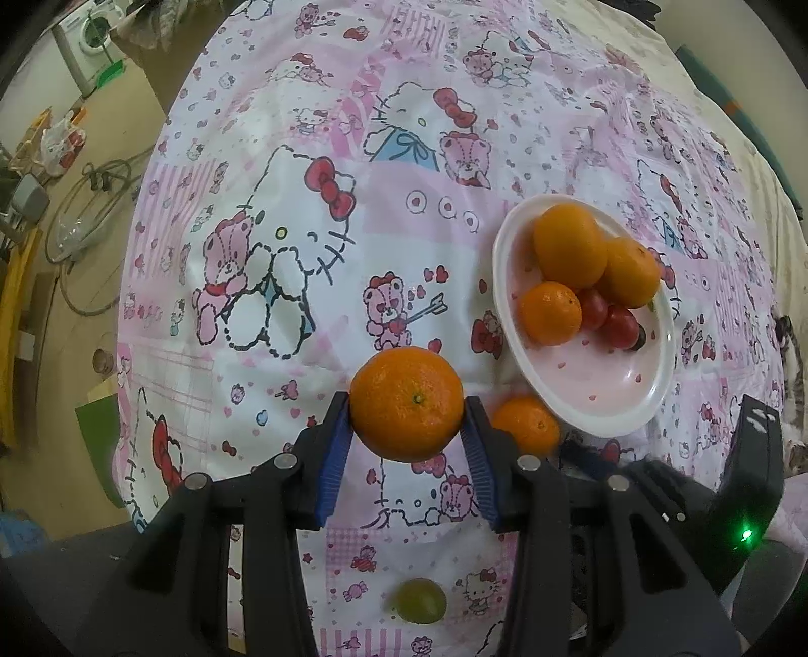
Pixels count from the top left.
Q1. In terms of distance from the camera, is the mandarin closer or farther than the pink Hello Kitty cloth located at (282, 243)?
A1. closer

Q2. Imagine someone sliding the mandarin over to the white plate located at (596, 400). Right or left, in the image?
A2. right

Q3. relative to the white plate located at (596, 400), is the pink Hello Kitty cloth located at (282, 243) left or right in the picture?
A3. left

Q4. Is the mandarin wider than 1.2 inches across? Write 1 for yes and 0 for no.
A4. 1

Q5. to bring the mandarin to the white plate located at (596, 400), closer to camera or farther from camera?
A5. farther

Q6. For the pink Hello Kitty cloth located at (282, 243) to reach the mandarin, which vertical direction in the image does it need to move?
A6. down

